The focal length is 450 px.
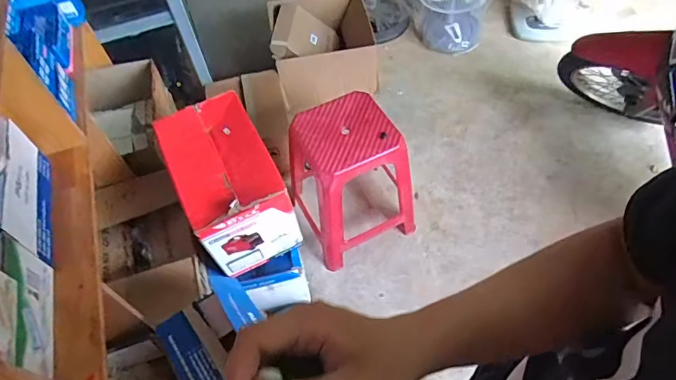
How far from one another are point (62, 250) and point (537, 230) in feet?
4.441

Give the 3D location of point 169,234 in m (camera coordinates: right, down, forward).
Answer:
(-0.450, 0.119, 1.210)

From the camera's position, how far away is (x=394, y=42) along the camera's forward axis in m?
1.974

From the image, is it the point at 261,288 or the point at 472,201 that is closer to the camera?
the point at 261,288

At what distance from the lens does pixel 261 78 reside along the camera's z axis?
163.5cm

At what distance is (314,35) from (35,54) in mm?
1057

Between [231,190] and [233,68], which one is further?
[233,68]

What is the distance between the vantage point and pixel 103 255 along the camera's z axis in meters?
1.177

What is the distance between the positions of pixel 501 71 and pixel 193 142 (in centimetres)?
139.2

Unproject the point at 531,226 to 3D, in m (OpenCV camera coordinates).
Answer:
(0.650, 0.122, 1.524)

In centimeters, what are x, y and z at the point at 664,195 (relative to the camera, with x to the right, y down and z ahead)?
(22.1, 0.4, 30.6)

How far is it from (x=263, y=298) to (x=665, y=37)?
4.541 feet

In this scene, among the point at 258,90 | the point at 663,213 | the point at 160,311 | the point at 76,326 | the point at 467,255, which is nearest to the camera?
the point at 663,213

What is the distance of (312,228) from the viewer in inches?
59.56

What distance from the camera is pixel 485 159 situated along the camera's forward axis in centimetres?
170.9

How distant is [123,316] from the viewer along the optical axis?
0.934 meters

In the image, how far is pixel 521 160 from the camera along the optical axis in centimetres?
169.7

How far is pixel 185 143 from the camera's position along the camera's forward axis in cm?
111.5

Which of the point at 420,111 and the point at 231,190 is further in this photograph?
the point at 420,111

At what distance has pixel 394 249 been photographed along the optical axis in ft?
4.927

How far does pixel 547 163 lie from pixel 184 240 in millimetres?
1301

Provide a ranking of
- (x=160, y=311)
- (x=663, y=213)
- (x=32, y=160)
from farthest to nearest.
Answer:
(x=160, y=311) → (x=32, y=160) → (x=663, y=213)

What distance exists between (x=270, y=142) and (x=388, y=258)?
551 millimetres
